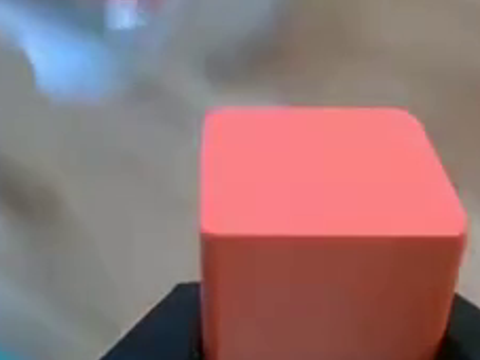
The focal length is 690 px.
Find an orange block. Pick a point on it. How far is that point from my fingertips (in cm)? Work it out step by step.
Where the fingertips would meet: pixel (298, 311), depth ≈ 10.9 cm
Orange block: pixel (333, 208), depth ≈ 7.5 cm
Ahead = object depth − fingertip depth = 7.5 − 10.9 = -3.4 cm
Right of the fingertips ≈ 0.0 cm
Down from the fingertips ≈ -1.7 cm
Total distance = √(ahead² + right² + down²) = √((-3.4)² + 0.0² + (-1.7)²) = 3.8 cm
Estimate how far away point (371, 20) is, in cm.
19.5
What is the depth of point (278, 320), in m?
0.077
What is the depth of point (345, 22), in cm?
19.8
